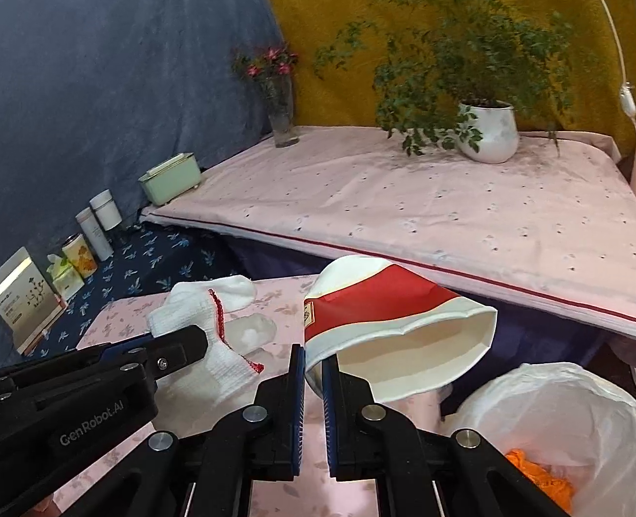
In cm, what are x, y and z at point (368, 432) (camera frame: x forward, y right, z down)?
(7.1, 1.4, 4.6)

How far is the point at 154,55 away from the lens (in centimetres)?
78.9

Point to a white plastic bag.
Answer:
(558,441)

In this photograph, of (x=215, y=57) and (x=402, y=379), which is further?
(x=215, y=57)

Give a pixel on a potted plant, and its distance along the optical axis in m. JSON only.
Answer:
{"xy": [489, 131], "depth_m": 0.556}

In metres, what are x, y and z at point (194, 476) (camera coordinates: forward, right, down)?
(0.059, -0.032, 0.056)

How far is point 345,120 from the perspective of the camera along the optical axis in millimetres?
1123

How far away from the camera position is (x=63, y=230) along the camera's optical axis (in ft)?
2.489

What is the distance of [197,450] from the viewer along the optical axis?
65 millimetres

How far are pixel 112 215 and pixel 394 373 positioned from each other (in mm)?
1059

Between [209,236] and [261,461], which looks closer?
[261,461]

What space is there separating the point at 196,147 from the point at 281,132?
0.335 m

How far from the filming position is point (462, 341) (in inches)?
6.01

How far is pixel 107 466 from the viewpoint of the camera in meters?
0.250

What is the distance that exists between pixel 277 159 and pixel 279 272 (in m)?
0.379

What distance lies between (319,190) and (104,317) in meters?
0.570

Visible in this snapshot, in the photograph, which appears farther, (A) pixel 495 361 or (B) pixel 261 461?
(A) pixel 495 361

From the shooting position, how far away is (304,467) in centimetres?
23.9

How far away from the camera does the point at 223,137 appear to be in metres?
1.138
